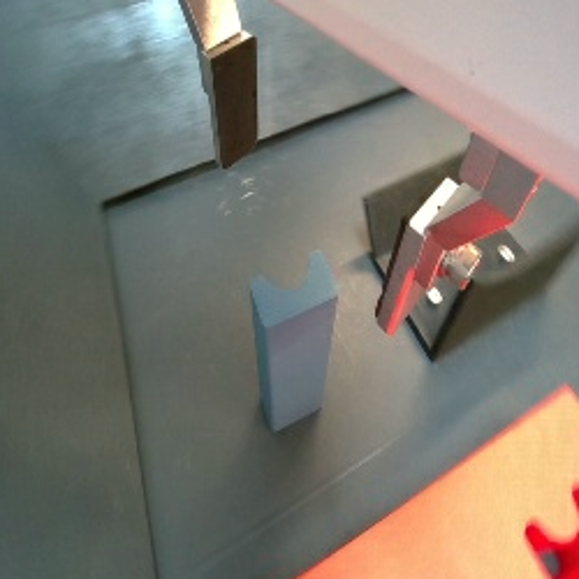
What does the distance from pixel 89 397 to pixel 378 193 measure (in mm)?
236

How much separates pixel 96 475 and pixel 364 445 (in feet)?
0.536

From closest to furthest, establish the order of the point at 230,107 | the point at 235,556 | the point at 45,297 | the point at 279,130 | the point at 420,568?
1. the point at 230,107
2. the point at 420,568
3. the point at 235,556
4. the point at 45,297
5. the point at 279,130

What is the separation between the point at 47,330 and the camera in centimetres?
22.3

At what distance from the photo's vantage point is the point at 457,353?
271mm

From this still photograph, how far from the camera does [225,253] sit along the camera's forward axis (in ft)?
1.026

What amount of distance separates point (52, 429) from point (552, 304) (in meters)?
0.359

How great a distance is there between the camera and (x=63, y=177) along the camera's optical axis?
1.008 feet

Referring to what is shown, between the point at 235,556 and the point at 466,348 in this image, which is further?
the point at 466,348

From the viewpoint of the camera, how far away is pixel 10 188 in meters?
0.256

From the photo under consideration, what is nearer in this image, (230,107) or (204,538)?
(230,107)

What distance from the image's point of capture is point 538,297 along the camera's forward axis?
0.295 m

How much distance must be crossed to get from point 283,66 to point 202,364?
0.795 feet

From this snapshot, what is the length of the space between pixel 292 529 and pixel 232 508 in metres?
0.038

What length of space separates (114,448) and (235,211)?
0.182 metres

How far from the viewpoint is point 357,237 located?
322mm

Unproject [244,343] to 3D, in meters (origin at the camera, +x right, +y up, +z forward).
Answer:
(-0.034, -0.031, 0.273)

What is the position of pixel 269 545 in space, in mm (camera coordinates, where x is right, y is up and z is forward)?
(-12, -114, 213)

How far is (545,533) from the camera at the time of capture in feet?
0.568

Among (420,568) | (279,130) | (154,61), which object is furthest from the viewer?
(279,130)

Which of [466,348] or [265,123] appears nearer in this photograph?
[466,348]

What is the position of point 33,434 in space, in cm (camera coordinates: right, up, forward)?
(-13.5, -5.7, 18.6)

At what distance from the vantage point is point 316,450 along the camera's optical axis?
0.238m
